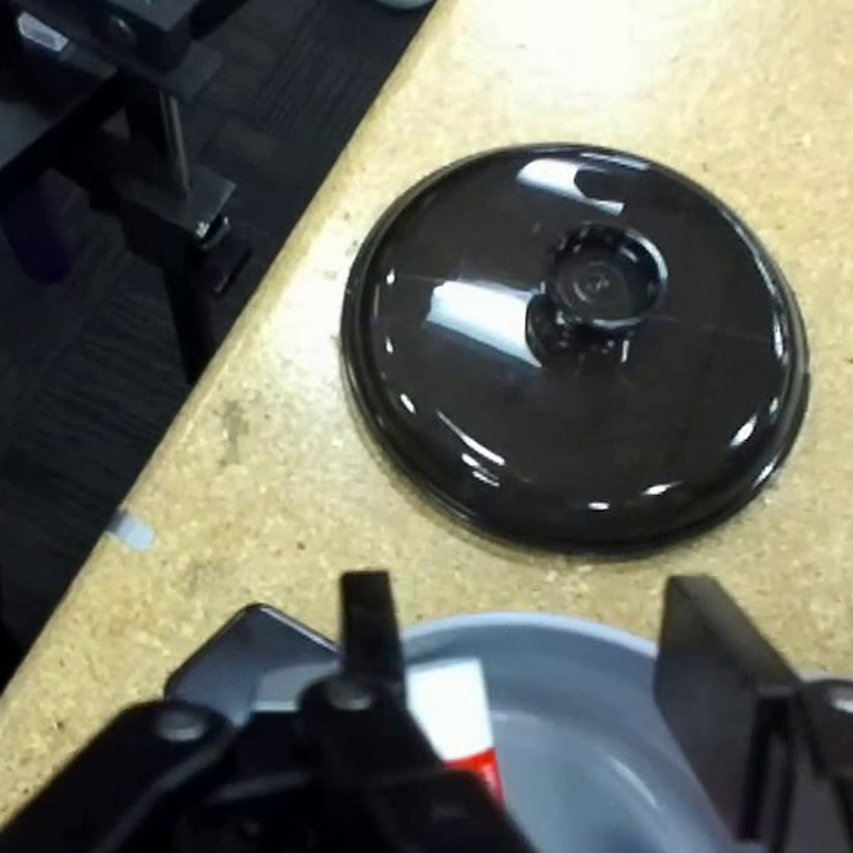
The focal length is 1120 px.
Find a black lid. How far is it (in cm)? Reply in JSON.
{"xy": [578, 365], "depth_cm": 28.4}
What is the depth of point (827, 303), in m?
0.31
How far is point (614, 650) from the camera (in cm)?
21.1
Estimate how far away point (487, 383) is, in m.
0.28
